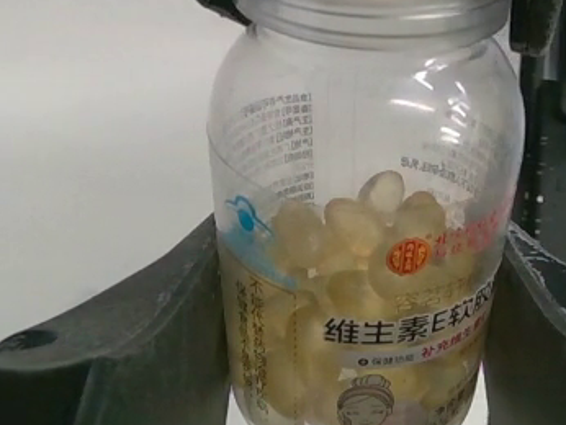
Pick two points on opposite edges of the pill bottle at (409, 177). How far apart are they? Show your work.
Actual span ≈ 4.8 cm
Opposite edges: (213, 177), (516, 177)
Apparent span = 516 - 213 = 303 px
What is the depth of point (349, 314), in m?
0.10
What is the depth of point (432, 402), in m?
0.11
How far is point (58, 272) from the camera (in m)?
0.42
